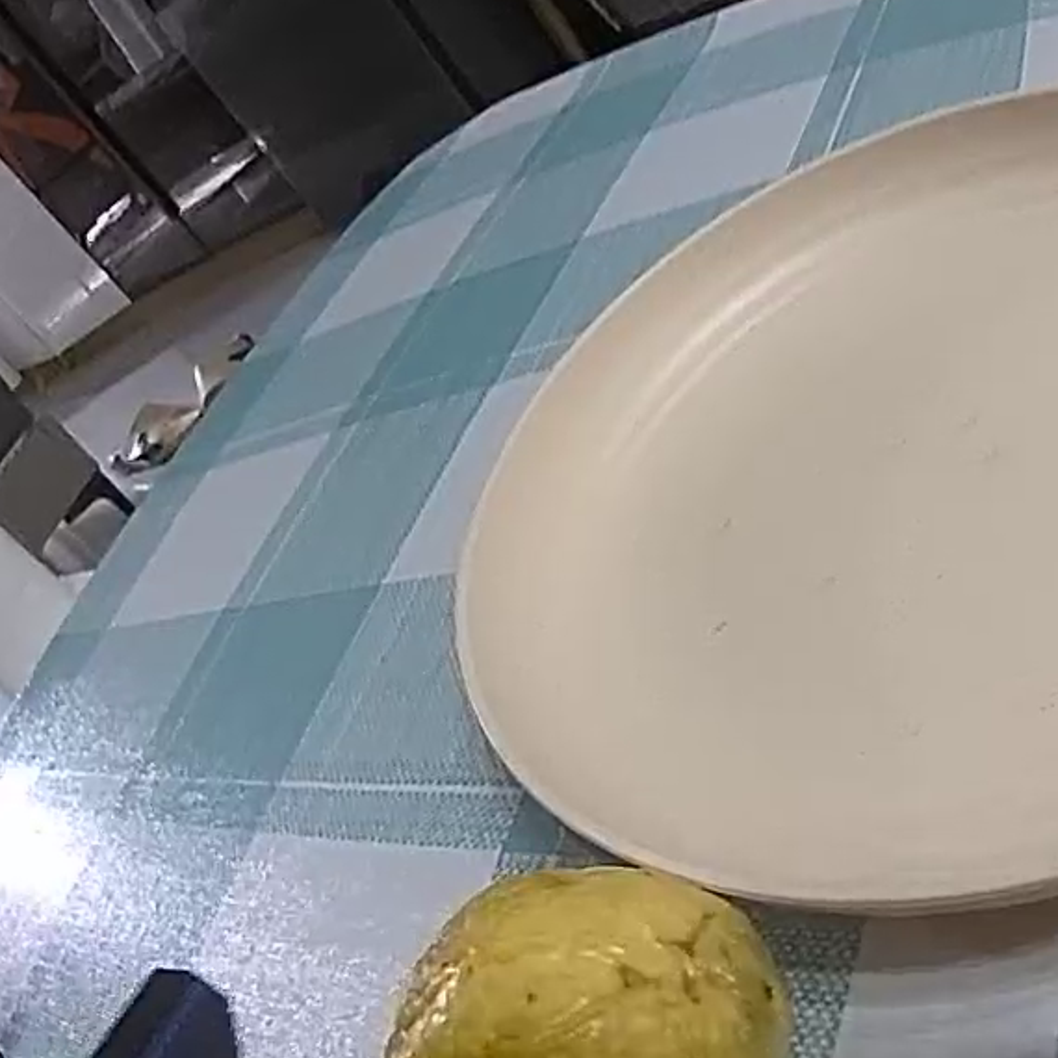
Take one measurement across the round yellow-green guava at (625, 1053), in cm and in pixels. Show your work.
Actual size ≈ 5.6 cm
Edge pixels: (383, 1053), (793, 1053)
Size in pixels = 793 − 383 = 410 px
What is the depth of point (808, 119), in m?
0.342
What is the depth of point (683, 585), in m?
0.222
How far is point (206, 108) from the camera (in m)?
2.184
